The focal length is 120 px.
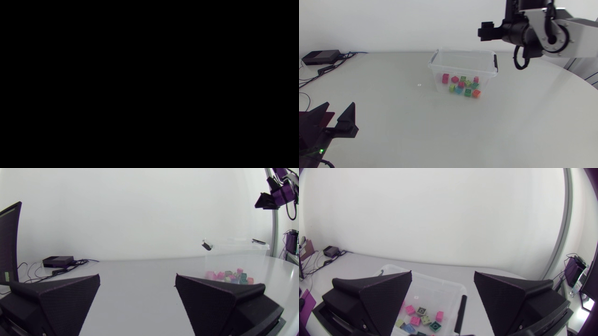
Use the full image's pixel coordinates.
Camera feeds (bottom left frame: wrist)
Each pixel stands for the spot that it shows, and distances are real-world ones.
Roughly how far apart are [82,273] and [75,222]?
389 millimetres

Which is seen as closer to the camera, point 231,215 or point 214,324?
point 214,324

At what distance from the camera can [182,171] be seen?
68.0 centimetres

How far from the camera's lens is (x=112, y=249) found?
2.587ft

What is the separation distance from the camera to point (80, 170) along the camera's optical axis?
631 mm

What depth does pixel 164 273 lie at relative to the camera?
592 millimetres

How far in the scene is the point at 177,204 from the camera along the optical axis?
0.737m

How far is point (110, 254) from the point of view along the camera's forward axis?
0.797 meters

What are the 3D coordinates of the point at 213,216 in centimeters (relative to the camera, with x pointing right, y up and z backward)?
(47.1, 25.1, -76.6)

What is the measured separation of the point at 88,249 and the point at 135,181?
1.882 feet

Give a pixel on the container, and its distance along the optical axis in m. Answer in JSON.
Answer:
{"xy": [238, 249], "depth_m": 0.322}

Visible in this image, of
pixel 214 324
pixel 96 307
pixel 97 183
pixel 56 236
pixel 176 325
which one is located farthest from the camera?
pixel 56 236

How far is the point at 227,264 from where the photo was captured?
35.6cm

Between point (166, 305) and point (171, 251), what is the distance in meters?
0.500

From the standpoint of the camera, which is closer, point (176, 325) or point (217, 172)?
point (176, 325)

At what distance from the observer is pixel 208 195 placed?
0.728 metres

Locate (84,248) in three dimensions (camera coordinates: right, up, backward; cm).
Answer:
(-46.2, 2.3, -77.5)

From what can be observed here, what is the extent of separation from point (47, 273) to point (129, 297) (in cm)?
58.3
